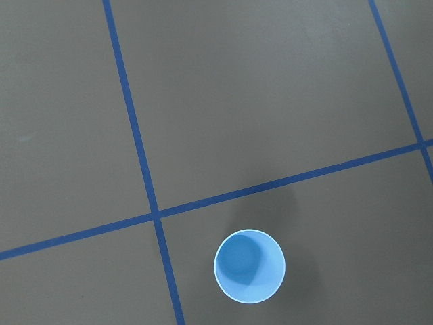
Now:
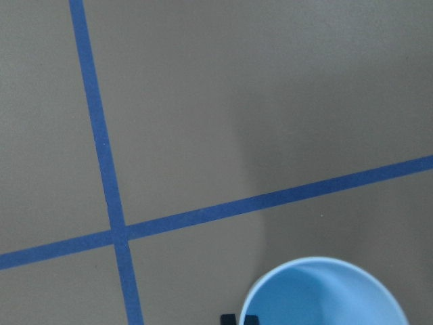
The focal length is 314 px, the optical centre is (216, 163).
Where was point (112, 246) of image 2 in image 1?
[152, 221]
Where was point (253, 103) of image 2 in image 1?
[223, 144]
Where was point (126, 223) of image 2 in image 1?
[159, 209]
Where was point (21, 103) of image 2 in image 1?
[101, 147]
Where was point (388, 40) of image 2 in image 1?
[295, 109]
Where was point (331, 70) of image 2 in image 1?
[264, 126]
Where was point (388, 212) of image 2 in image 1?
[295, 200]
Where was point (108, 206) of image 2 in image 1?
[149, 201]
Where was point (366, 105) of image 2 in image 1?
[283, 144]
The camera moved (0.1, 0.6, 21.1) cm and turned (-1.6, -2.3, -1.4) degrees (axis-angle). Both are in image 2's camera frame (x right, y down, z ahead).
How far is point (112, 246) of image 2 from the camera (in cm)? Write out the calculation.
Match in image 1: (152, 221)
Lens distortion: small
With the camera's turn undone = (152, 221) rotated by (1.6, 2.3, 1.4) degrees = (164, 210)
Disparity in x = 164 - 112 = 52 px
Pixels from centre = 164 - 216 = -52 px
Depth = (focal length * move right - pixels from centre * move ahead) / disparity = (314 * 0.1 - (-52) * 21.1) / 52 = (31.4 - (-1097.2)) / 52 = 1128.6 / 52 = 21.7 cm
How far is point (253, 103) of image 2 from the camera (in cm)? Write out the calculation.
Match in image 1: (223, 144)
Lens distortion: small
With the camera's turn undone = (223, 144) rotated by (1.6, 2.3, 1.4) degrees = (236, 135)
Disparity in y = 135 - 103 = 32 px
Pixels from centre = 135 - 163 = -28 px
Depth = (focal length * move down - pixels from centre * move ahead) / disparity = (314 * 0.6 - (-28) * 21.1) / 32 = (188.4 - (-590.8)) / 32 = 779.2 / 32 = 24.4 cm
